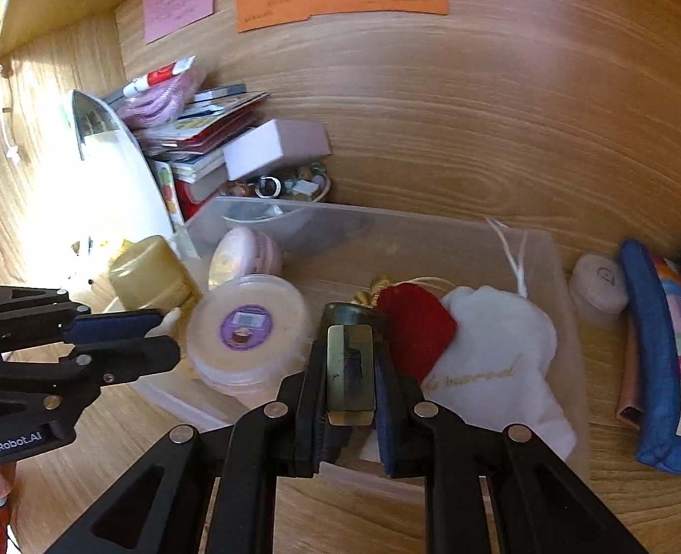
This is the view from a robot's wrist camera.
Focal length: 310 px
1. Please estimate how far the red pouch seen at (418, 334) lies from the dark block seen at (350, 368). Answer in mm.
62 mm.
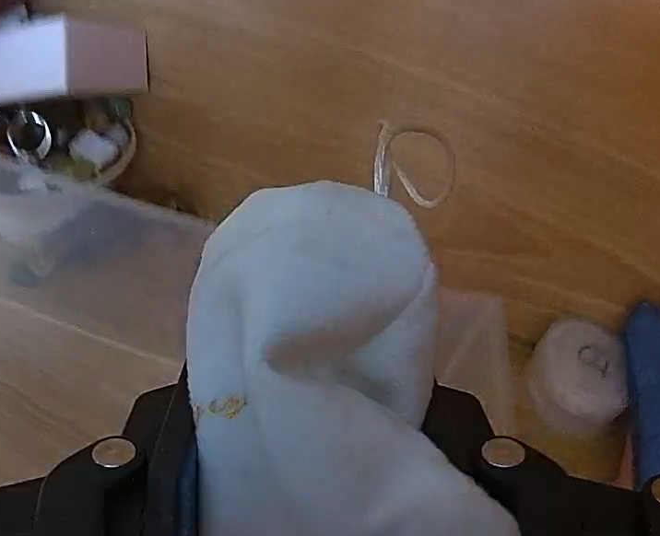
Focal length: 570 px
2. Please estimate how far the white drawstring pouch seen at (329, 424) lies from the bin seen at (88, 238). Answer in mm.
186 mm.
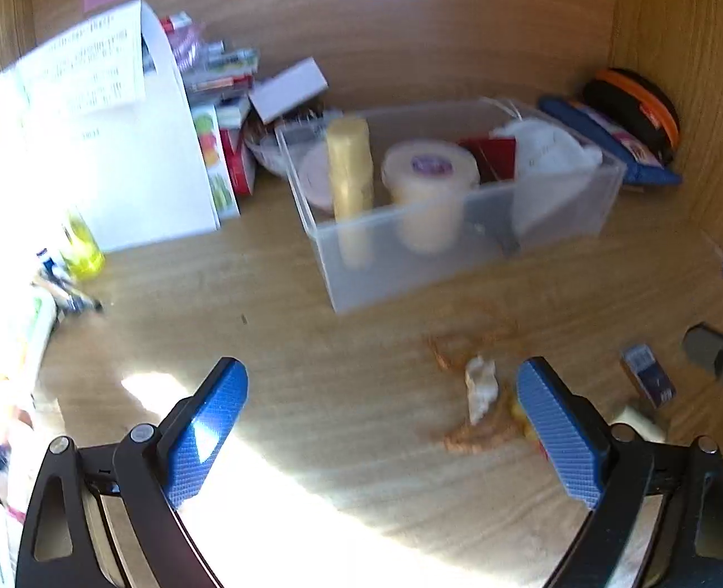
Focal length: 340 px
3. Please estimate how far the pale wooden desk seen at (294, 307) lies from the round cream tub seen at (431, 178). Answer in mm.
125 mm.
